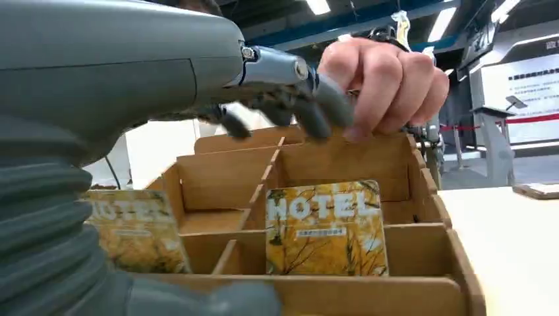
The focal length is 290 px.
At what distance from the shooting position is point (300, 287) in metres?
0.11

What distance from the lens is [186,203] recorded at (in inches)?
9.79

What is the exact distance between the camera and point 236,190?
23.6cm

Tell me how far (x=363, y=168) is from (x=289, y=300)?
14.3 centimetres

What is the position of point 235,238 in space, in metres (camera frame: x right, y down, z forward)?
(-0.022, 0.041, 0.149)

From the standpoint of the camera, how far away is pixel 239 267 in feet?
0.47

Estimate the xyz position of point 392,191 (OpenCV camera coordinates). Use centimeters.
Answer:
(9.0, 2.6, 22.7)

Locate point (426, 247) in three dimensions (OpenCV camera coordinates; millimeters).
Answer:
(63, 38, 122)

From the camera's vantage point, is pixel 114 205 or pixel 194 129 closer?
pixel 114 205

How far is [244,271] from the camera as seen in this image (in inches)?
5.88

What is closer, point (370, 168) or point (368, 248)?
point (368, 248)

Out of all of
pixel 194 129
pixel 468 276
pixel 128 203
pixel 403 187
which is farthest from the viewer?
pixel 194 129

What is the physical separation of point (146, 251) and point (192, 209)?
0.11 meters

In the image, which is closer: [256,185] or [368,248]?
[368,248]

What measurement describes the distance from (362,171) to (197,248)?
0.14 m

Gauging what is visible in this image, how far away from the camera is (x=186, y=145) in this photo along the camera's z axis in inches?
25.90

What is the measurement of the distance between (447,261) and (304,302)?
0.207 feet

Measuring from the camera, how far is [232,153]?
0.23m

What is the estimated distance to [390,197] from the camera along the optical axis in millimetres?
228

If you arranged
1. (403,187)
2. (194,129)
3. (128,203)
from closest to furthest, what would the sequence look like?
(128,203) < (403,187) < (194,129)

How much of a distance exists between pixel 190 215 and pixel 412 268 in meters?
0.18

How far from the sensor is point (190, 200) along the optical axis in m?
0.25

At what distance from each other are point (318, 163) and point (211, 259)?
0.380 feet
